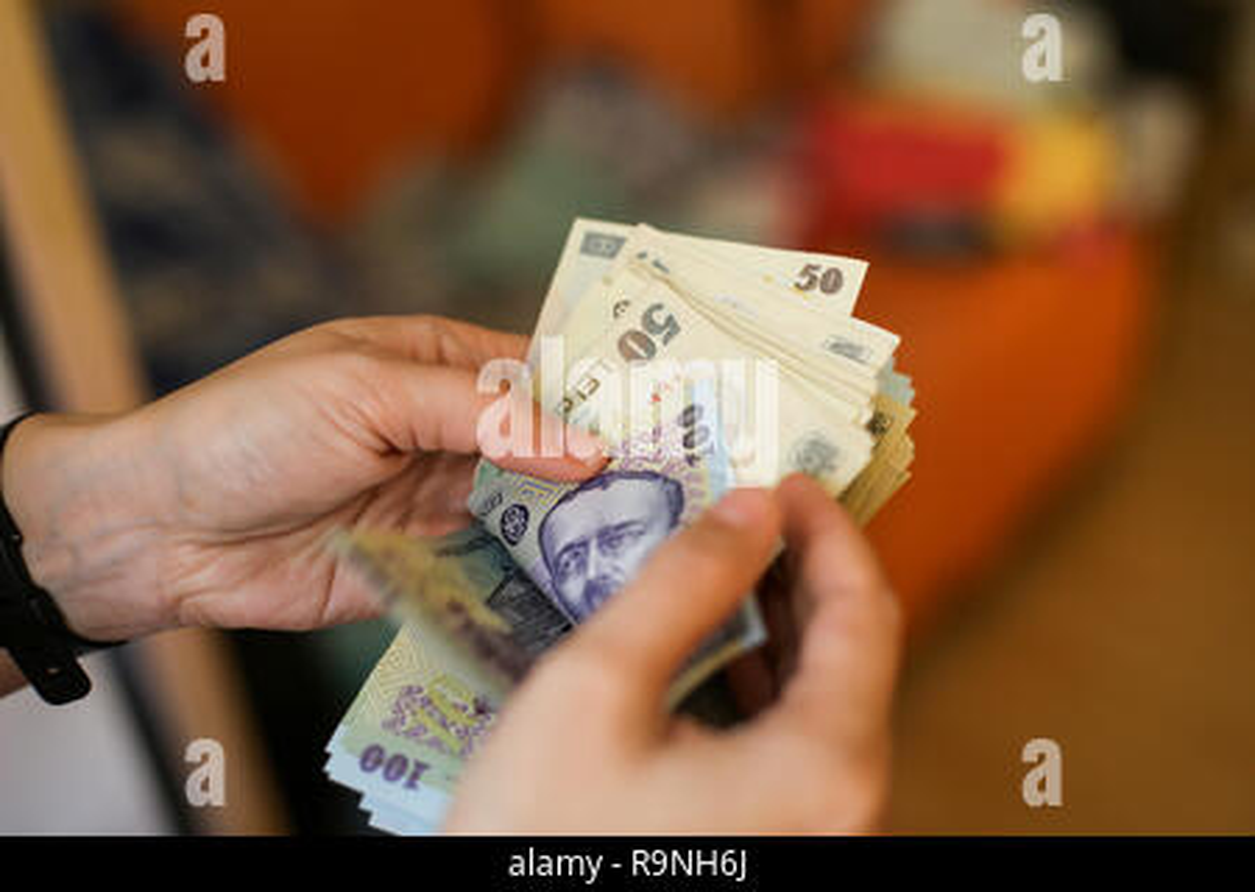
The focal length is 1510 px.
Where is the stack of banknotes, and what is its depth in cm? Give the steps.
Pixel: (673, 450)
Opposite edges: (327, 773), (840, 260)
Size in the image = √((840 − 327)² + (773 − 260)²) = 725 px
True size ≈ 18.0 cm
Distance = focal length × true size ÷ size in the image = 1510 × 18.0 ÷ 725 = 37.5 cm
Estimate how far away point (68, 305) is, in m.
0.499
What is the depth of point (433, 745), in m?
0.372
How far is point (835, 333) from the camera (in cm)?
37.1
